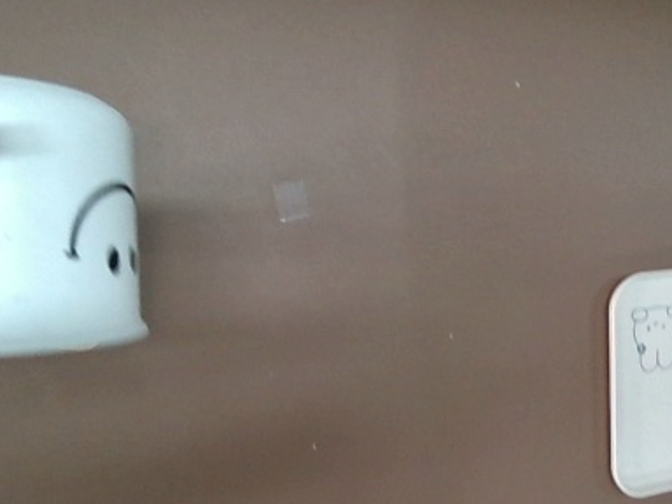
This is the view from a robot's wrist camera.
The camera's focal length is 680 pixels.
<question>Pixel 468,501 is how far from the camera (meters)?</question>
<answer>0.58 m</answer>
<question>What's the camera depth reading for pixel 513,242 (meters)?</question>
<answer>0.58 m</answer>
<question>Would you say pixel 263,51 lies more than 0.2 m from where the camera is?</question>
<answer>yes</answer>
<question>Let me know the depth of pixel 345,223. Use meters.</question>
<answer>0.55 m</answer>
